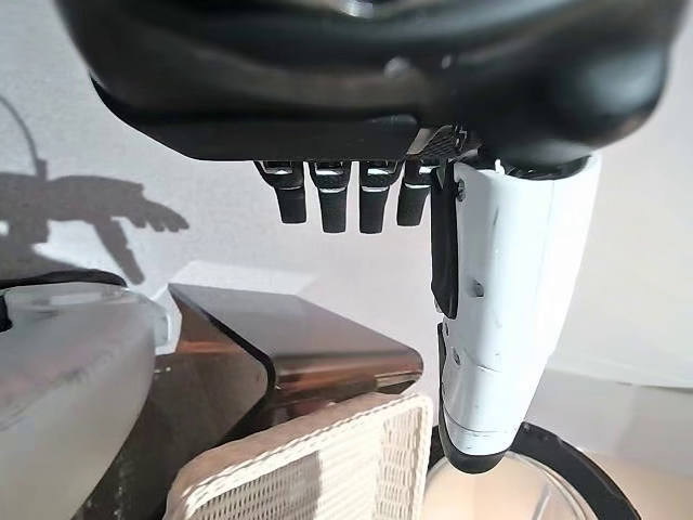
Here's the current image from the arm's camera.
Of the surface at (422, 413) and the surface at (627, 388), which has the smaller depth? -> the surface at (422, 413)
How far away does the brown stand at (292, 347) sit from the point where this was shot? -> 15.0 inches
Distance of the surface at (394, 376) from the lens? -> 18.3 inches
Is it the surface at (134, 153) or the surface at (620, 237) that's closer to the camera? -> the surface at (134, 153)
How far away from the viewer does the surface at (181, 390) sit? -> 24.2 inches
